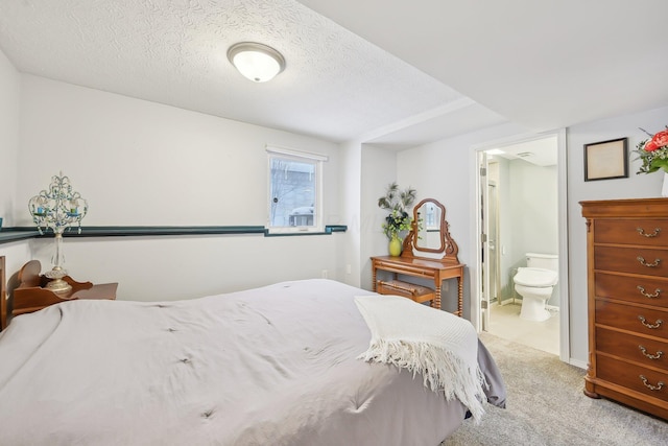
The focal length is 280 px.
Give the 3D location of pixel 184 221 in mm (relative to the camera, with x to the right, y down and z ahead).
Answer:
(-1436, -10, 2646)

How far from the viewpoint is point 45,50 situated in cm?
174

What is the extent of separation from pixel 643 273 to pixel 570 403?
3.20ft

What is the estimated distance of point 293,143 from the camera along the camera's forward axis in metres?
3.34

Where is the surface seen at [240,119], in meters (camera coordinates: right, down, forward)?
(-0.98, -1.08, 2.89)

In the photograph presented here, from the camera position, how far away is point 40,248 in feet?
6.74

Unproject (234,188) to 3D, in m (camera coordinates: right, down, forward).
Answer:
(-1.06, -0.37, 2.93)

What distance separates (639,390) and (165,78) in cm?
386

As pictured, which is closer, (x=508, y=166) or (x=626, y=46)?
(x=626, y=46)

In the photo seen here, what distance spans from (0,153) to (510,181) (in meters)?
5.44

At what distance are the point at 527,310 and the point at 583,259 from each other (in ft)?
5.42

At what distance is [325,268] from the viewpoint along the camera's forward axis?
11.7 ft

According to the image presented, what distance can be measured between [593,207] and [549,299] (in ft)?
8.73

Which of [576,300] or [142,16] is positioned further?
[576,300]

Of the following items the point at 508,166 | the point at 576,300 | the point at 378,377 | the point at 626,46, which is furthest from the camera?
the point at 508,166

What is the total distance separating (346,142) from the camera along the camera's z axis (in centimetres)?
367

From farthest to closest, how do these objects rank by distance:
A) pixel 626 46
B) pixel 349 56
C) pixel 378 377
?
pixel 349 56, pixel 626 46, pixel 378 377

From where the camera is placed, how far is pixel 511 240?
4273 mm

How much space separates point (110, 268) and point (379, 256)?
9.23ft

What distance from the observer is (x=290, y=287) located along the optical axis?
220 centimetres

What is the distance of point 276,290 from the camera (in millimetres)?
2143

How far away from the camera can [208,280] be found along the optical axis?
108 inches

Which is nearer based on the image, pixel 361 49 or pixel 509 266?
pixel 361 49
